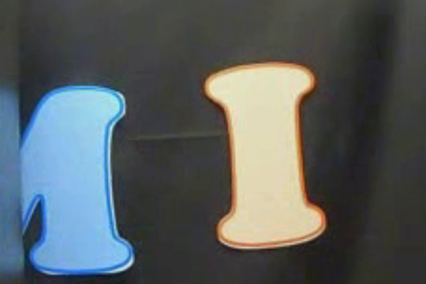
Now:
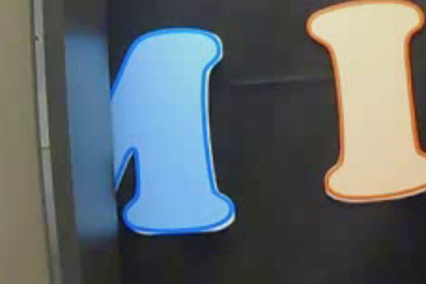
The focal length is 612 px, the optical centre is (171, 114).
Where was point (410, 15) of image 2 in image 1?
[301, 78]
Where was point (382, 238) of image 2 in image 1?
[272, 282]
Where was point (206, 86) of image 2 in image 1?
[109, 141]
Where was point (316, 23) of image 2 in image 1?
[213, 84]
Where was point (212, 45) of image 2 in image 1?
[115, 103]
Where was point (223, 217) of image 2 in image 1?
[122, 261]
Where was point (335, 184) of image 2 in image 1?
[227, 232]
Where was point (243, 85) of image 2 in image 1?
[143, 140]
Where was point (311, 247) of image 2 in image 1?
out of view
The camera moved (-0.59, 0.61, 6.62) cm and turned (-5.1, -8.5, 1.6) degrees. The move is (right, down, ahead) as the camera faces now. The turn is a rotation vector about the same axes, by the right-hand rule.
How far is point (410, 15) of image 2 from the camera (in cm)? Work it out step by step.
In image 1: (301, 78)
Lens distortion: too large to triangulate
Estimated depth ≈ 81.1 cm
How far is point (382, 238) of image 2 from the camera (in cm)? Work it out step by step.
In image 1: (272, 282)
Lens distortion: too large to triangulate
Estimated depth ≈ 81.4 cm
